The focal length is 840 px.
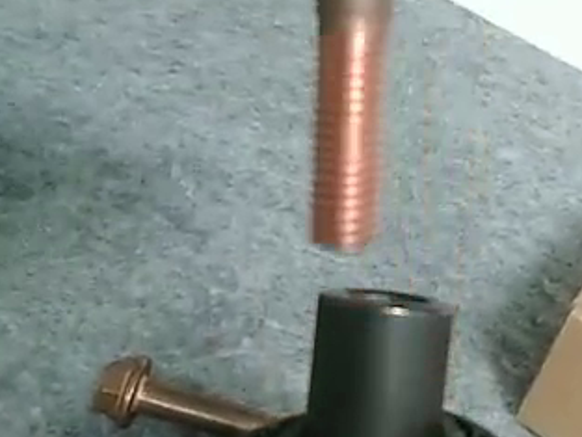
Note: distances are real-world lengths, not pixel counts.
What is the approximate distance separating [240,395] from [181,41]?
0.203m

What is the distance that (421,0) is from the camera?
0.484 m

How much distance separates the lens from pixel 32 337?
25.4cm

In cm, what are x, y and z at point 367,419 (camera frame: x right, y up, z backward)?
(0.9, -2.4, -9.8)

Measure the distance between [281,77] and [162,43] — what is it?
0.178 feet

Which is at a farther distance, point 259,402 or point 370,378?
point 259,402

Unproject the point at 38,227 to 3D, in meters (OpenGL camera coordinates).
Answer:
(-0.081, -0.004, -0.289)

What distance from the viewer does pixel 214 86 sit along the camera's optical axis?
0.374m

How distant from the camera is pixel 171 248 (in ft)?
0.957

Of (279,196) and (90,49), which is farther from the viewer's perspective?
(90,49)

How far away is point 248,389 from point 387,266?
3.07 inches

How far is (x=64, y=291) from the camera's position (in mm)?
269

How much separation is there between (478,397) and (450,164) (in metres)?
0.130

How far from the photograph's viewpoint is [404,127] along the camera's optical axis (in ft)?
1.239

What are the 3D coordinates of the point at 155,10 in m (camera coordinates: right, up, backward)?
(-0.062, 0.097, -0.417)

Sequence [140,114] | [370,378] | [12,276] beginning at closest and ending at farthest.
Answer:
[370,378] → [12,276] → [140,114]

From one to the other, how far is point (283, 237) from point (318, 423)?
8.00 inches

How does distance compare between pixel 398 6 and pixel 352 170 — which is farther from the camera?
pixel 398 6

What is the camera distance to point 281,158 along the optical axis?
0.342 metres

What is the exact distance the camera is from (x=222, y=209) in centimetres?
31.1

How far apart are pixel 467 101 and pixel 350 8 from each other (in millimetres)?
320

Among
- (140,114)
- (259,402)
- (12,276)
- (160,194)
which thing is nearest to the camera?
(259,402)

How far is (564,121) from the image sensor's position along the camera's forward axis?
0.408 metres
